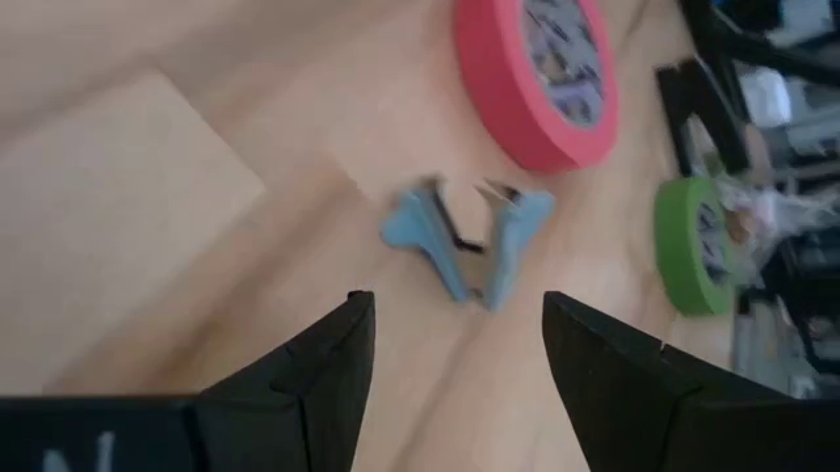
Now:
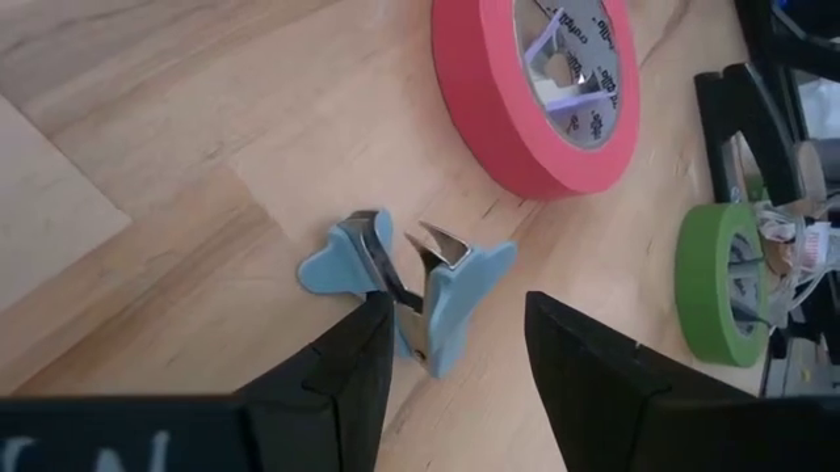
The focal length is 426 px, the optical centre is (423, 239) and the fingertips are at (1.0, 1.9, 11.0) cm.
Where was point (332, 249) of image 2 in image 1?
[404, 209]
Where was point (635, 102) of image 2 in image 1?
[614, 91]
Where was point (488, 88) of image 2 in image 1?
[508, 81]
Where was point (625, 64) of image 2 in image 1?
[604, 61]
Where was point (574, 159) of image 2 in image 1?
[575, 136]
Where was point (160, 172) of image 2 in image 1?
[283, 153]
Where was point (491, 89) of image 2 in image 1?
[510, 82]
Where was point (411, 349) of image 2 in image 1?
[467, 289]
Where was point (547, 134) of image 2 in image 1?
[554, 117]
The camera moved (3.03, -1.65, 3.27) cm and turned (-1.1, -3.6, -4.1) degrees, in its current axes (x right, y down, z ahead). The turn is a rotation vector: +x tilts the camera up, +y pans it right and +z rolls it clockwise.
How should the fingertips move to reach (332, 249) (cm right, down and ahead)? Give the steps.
Match in image 1: (404, 209)
Lens distortion: small
Corrected for the turn = (404, 209) rotated by (1.1, 3.6, 4.1) degrees = (433, 200)
Parallax in x = 433 - 332 = 101 px
Pixels from centre = 433 - 423 = 10 px
Depth = (focal length * move right - pixels from centre * move ahead) / parallax = (426 * 3.03 - 10 * 3.27) / 101 = (1290.78 - 32.7) / 101 = 1258.08 / 101 = 12.5 cm
Right of the camera = (x - centre x) * depth / focal length = (332 - 423) * 12.5 / 426 = -2.7 cm
Down from the camera = (y - centre y) * depth / focal length = (249 - 239) * 12.5 / 426 = 0.3 cm
Offset = (right, down, depth) - fingertips = (-2.7, 0.3, 12.5) - (1.0, 1.9, 11.0) = (-3.7, -1.6, 1.5) cm
Between the fingers? no
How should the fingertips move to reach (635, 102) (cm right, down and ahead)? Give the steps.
Match in image 1: (614, 91)
Lens distortion: small
Corrected for the turn = (614, 91) rotated by (1.1, 3.6, 4.1) degrees = (659, 92)
Parallax in x = 659 - 635 = 24 px
Pixels from centre = 659 - 423 = 236 px
Depth = (focal length * move right - pixels from centre * move ahead) / parallax = (426 * 3.03 - 236 * 3.27) / 24 = (1290.78 - 771.72) / 24 = 519.06 / 24 = 21.6 cm
Right of the camera: about 10.9 cm
Down from the camera: about -7.0 cm
Offset = (right, down, depth) - fingertips = (10.9, -7.0, 21.6) - (1.0, 1.9, 11.0) = (9.9, -8.9, 10.6) cm
Between the fingers? no
